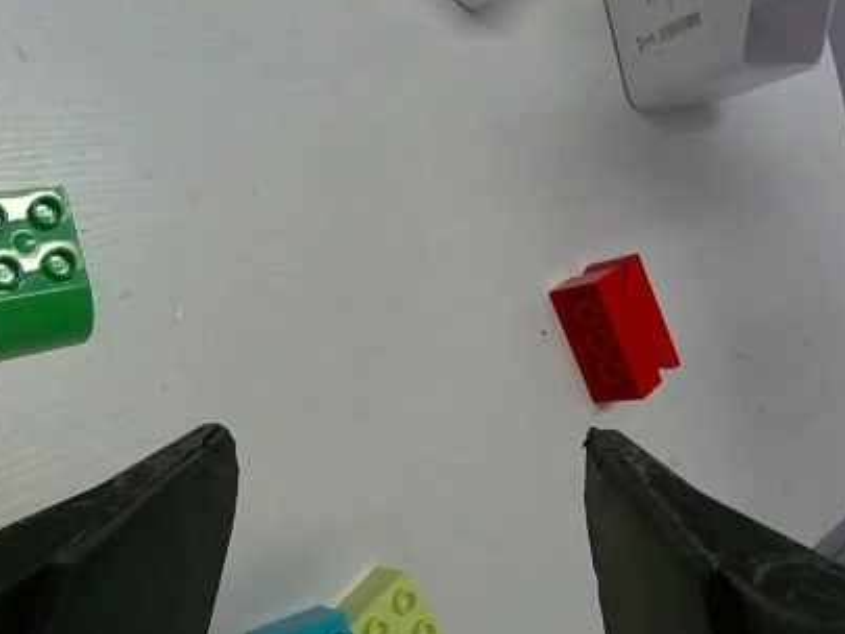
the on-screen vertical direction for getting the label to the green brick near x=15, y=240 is down
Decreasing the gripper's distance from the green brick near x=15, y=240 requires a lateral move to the left.
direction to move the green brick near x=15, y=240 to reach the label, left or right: right
